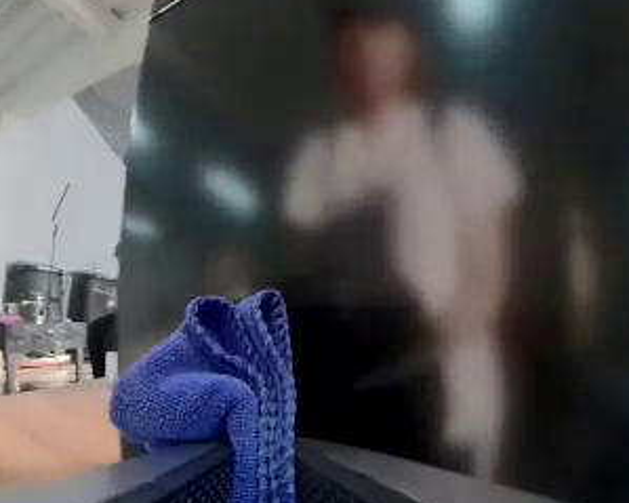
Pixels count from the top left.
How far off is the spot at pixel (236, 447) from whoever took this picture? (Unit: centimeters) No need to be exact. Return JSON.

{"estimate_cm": 8}

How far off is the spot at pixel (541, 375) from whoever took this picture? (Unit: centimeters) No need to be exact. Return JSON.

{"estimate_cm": 11}

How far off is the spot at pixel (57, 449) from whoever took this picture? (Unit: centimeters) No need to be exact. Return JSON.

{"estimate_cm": 31}

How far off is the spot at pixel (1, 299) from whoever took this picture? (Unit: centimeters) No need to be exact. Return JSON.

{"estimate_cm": 195}

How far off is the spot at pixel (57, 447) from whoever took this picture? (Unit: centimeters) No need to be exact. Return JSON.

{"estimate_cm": 32}

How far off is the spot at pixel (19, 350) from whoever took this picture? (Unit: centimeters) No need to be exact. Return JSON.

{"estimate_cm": 113}

